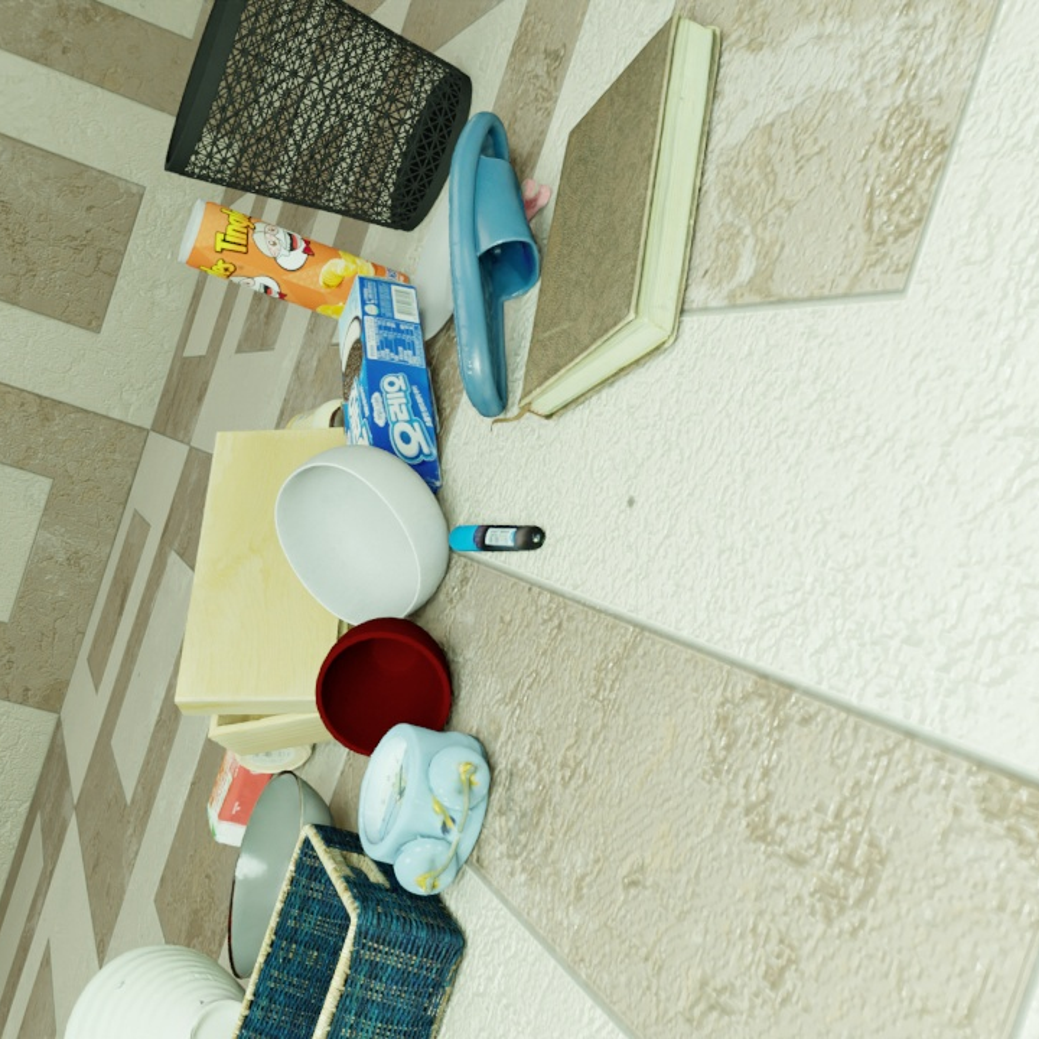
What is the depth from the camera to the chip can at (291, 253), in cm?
124.9
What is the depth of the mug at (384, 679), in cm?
88.2
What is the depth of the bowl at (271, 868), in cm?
96.3
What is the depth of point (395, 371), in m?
1.038
